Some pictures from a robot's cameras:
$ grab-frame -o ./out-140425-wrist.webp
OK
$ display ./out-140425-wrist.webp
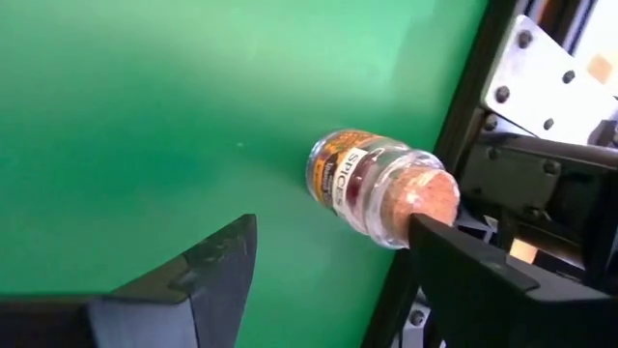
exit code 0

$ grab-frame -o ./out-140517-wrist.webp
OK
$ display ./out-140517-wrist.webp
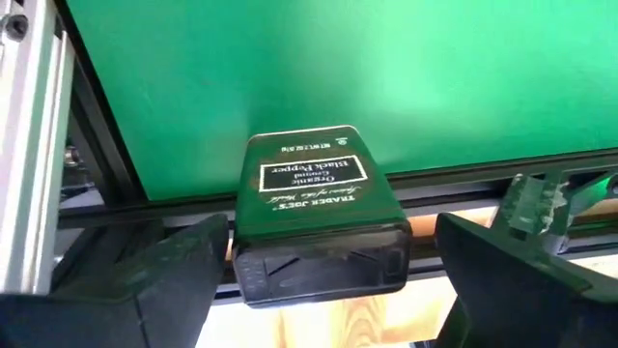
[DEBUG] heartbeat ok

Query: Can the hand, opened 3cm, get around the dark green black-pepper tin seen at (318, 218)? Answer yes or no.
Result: No
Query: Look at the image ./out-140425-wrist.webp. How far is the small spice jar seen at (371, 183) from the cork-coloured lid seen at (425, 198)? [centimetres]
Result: 1.9
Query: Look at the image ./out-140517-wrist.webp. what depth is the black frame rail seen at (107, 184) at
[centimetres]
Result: 17.3
